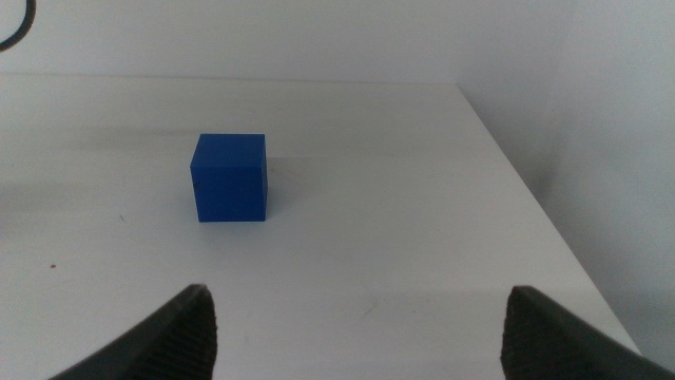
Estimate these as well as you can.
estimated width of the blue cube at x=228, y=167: 2in
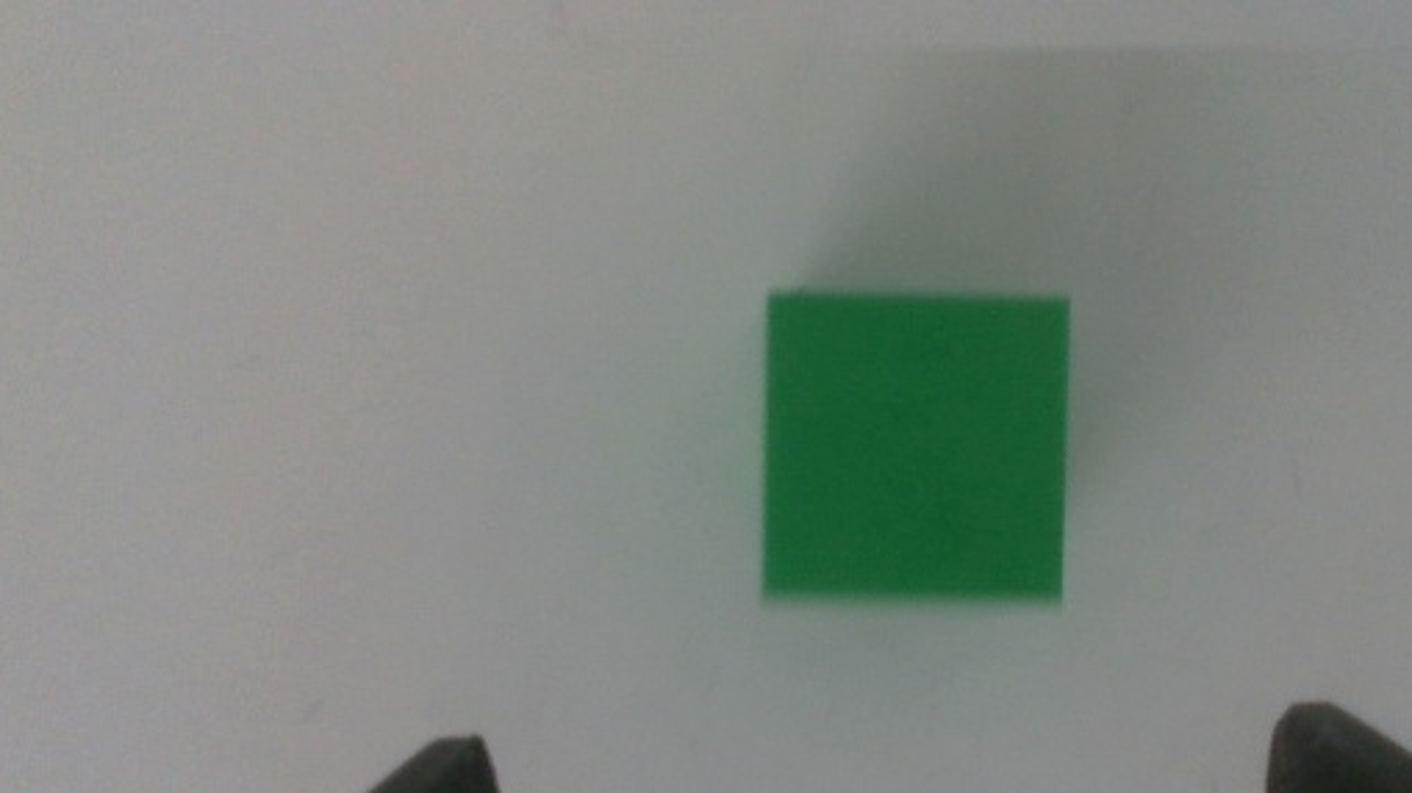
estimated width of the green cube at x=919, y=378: 2in
